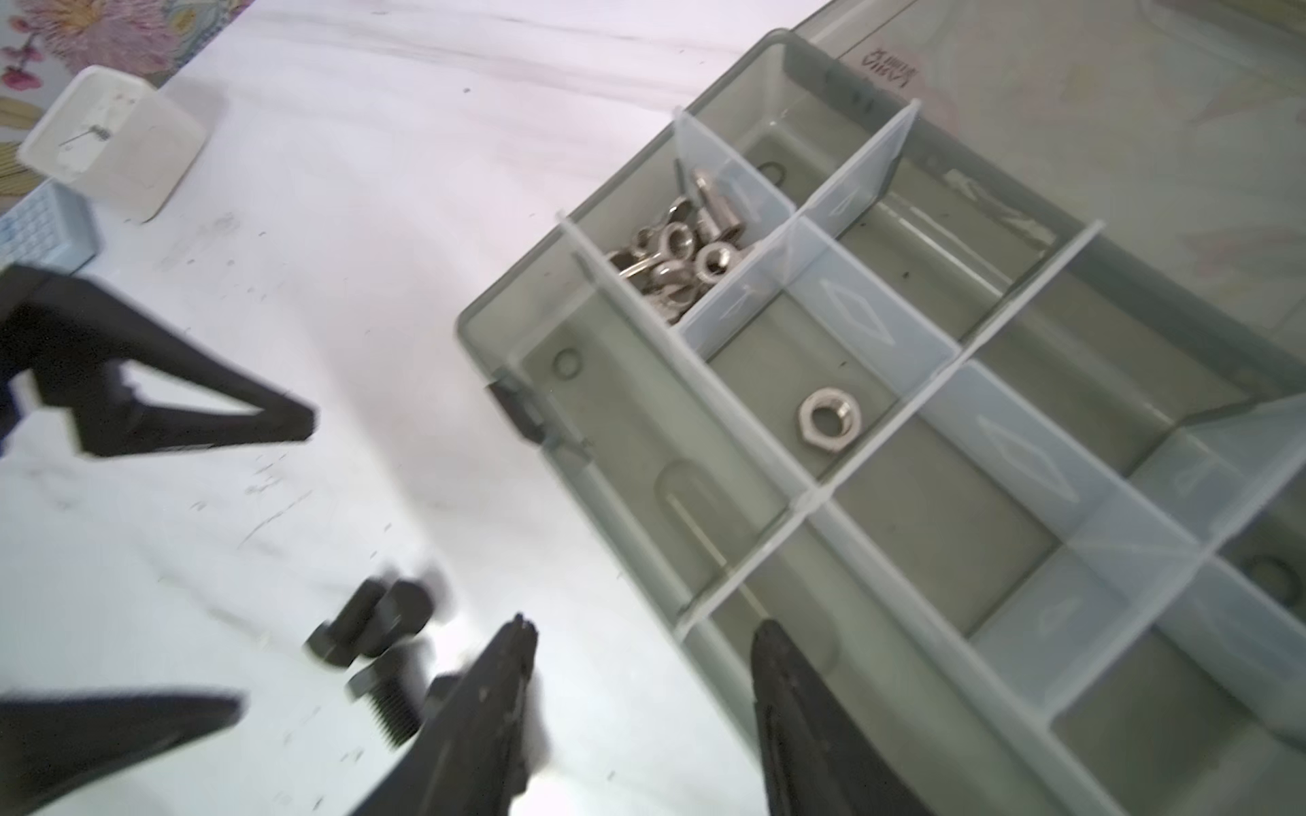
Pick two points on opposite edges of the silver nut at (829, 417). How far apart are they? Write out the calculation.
Physical size ≈ 2.5 cm
Edges: (829, 387), (829, 451)
Apparent size = 451 − 387 = 64 px
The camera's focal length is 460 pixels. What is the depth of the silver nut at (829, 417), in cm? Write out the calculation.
Depth = focal length × physical size ÷ apparent size = 460 × 2.5 ÷ 64 = 18.0 cm
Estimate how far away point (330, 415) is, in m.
0.259
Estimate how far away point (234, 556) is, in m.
0.248
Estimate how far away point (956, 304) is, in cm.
20.3
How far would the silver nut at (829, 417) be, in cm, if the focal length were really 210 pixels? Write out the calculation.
Depth = focal length × physical size ÷ apparent size = 210 × 2.5 ÷ 64 = 8.2 cm
